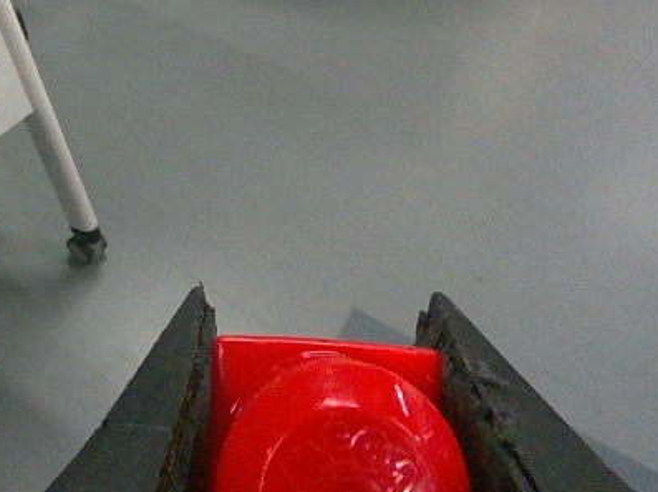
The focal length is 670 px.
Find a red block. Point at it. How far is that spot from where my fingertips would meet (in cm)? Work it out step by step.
Where the fingertips would meet: pixel (311, 311), depth: about 10.1 cm
Red block: pixel (330, 453), depth: about 6.8 cm
Ahead = object depth - fingertip depth = 6.8 - 10.1 = -3.3 cm
Right of the fingertips: about -0.1 cm
Down from the fingertips: about 0.7 cm
Total distance = sqrt(ahead^2 + right^2 + down^2) = sqrt((-3.3)^2 + (-0.1)^2 + 0.7^2) = 3.4 cm
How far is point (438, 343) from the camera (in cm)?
8.7
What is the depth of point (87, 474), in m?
0.06
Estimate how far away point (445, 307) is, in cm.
9.4
